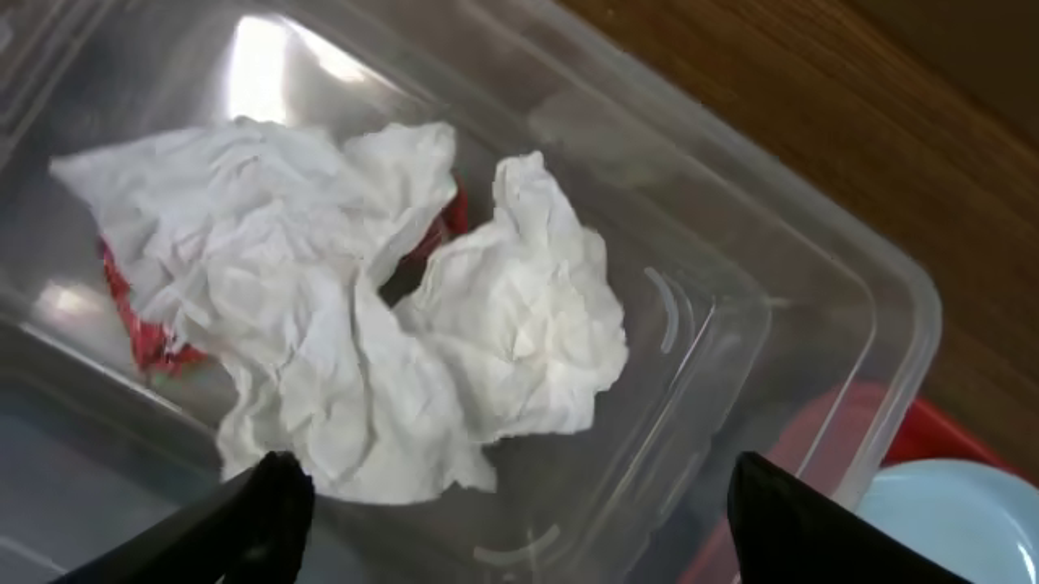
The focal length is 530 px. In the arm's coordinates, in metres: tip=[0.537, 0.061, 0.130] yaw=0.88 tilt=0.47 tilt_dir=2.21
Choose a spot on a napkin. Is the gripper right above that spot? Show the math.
Napkin: pixel (359, 325)
Spot straight below the gripper: (484, 381)
Error right in the picture ≈ -0.046 m
Error up in the picture ≈ 0.021 m
Picture right, in the arm's axes = (cos(yaw), sin(yaw)) = (cos(0.88), sin(0.88)) = (0.637, 0.771)
Picture up, in the arm's axes = (-sin(yaw), cos(yaw)) = (-0.771, 0.637)
Move = error right × picture right + error up × picture up = -0.046 × (0.637, 0.771) + 0.021 × (-0.771, 0.637) = (-0.045, -0.022) m
New position = tip + move = (0.537, 0.061) + (-0.045, -0.022) = (0.492, 0.039) m
Distance to move = √((-0.045)² + (-0.022)²) = 0.050 m
Lined up (within 0.02 m)? 0.050 ≥ 0.02, so no
